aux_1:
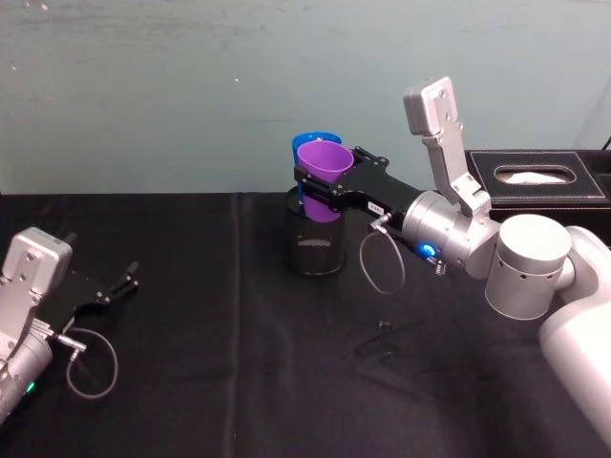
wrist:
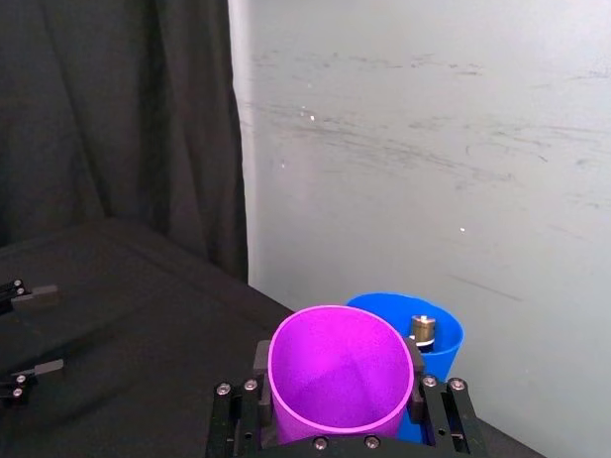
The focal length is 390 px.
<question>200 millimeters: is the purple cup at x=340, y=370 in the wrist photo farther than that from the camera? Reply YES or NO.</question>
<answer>NO</answer>
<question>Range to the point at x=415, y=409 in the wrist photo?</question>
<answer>Roughly 140 millimeters</answer>
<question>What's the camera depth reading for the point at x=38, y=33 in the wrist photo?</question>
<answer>Roughly 611 millimeters</answer>
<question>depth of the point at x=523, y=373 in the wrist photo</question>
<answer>Roughly 640 millimeters</answer>
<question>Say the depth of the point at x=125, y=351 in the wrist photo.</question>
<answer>Roughly 447 millimeters</answer>
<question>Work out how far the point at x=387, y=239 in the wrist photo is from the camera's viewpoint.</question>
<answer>Roughly 736 millimeters</answer>
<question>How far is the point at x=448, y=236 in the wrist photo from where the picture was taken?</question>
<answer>Roughly 649 millimeters</answer>
